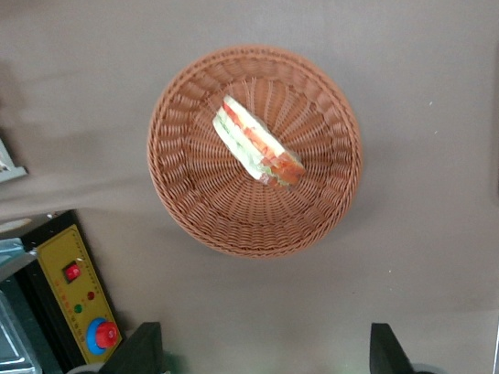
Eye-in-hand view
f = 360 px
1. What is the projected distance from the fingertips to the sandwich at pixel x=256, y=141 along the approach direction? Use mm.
283 mm
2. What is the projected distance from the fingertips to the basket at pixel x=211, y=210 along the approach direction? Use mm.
394 mm
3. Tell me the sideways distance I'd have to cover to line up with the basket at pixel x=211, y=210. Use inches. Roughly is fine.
left 5 in
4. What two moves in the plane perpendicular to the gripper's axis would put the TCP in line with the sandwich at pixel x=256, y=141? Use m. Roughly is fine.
left 0.03 m; up 0.10 m
